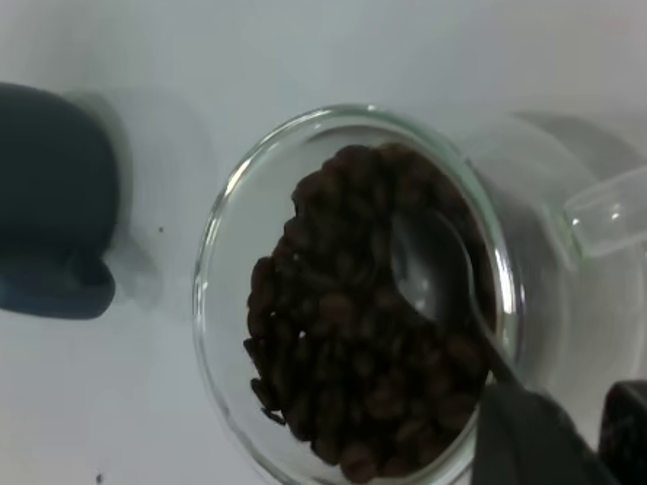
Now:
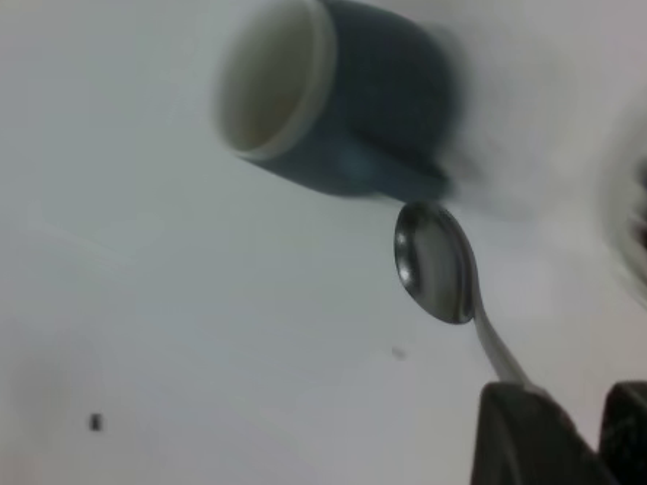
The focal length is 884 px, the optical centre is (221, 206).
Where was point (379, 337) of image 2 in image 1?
[75, 458]
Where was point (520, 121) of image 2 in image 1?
[179, 198]
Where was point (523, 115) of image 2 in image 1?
[181, 191]
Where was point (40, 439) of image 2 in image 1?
out of view
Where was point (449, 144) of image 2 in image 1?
[119, 228]
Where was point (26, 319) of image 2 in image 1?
out of view
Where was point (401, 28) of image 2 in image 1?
[34, 108]
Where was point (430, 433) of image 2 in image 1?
out of view
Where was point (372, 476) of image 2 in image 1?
out of view
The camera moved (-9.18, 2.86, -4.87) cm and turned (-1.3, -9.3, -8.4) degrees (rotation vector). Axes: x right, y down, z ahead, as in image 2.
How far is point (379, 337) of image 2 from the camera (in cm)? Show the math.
Same point in image 1: (75, 458)
Lens distortion: small
With the camera's turn undone = (75, 458) rotated by (1.3, 9.3, 8.4) degrees = (187, 419)
Shift in x = 187 - 379 = -192 px
Pixels from centre = 187 - 221 = -34 px
Depth = (focal length × move right - pixels from centre × move ahead) / shift = (884 × (-9.18) - (-34) × (-4.87)) / (-192) = (-8115.12 - 165.58) / (-192) = -8280.7 / (-192) = 43.1 cm
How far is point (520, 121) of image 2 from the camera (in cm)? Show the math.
Same point in image 1: (179, 198)
Lens distortion: small
With the camera's turn undone = (179, 198) rotated by (1.3, 9.3, 8.4) degrees = (326, 182)
Shift in x = 326 - 520 = -194 px
Pixels from centre = 326 - 221 = 105 px
Depth = (focal length × move right - pixels from centre × move ahead) / shift = (884 × (-9.18) - 105 × (-4.87)) / (-194) = (-8115.12 - (-511.35)) / (-194) = -7603.77 / (-194) = 39.2 cm
